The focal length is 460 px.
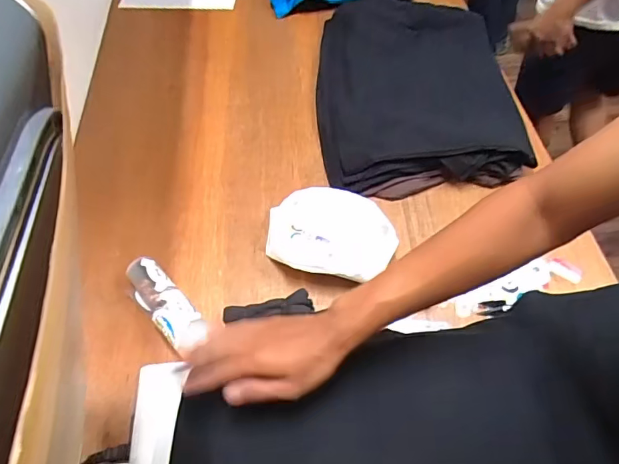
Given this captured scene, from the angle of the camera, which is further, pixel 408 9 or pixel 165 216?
pixel 408 9

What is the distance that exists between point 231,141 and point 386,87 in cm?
40.9

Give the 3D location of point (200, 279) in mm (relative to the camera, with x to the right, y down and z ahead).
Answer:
(-172, 74, 740)

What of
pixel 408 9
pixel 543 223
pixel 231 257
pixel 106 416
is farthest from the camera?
pixel 408 9

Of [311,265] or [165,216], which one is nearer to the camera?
[311,265]

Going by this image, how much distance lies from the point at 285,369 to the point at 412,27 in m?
0.837

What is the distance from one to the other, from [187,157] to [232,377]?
0.505m

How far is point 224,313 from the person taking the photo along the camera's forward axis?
67.9 cm

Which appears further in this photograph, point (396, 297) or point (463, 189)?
point (463, 189)

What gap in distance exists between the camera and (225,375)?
1.562ft

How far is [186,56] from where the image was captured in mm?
1094

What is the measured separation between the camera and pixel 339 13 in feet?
3.463

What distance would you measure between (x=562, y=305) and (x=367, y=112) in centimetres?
64.3

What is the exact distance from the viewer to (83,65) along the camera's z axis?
1796 millimetres

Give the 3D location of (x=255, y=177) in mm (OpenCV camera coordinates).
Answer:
(-99, -101, 852)

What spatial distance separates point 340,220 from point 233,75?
1.529ft

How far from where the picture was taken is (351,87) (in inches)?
42.02

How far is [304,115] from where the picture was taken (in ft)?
3.120

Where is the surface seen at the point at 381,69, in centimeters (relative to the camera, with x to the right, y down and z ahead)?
(16.5, -37.3, 105.4)

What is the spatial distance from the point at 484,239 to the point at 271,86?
2.270 feet

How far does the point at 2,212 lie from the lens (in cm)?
17.2

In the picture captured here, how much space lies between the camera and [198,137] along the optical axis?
90.1cm

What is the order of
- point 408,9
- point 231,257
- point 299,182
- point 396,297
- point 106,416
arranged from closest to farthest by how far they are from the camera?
point 396,297 → point 106,416 → point 231,257 → point 299,182 → point 408,9
